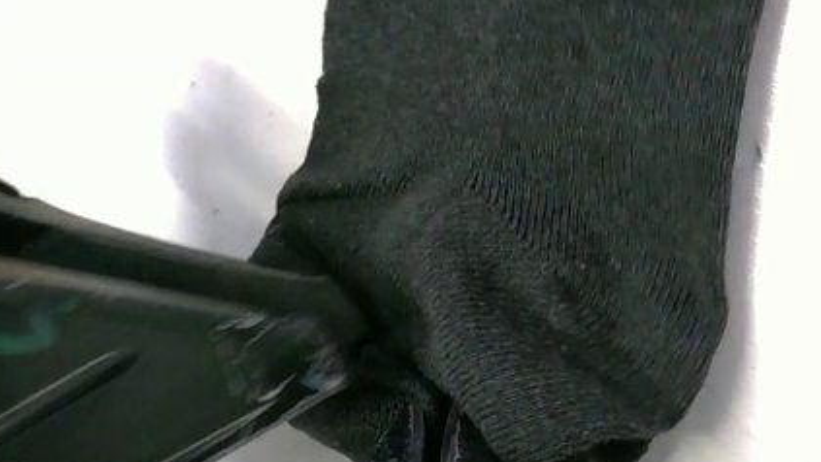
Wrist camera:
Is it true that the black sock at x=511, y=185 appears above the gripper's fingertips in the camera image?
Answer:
yes
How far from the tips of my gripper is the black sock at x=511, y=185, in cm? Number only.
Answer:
4.9
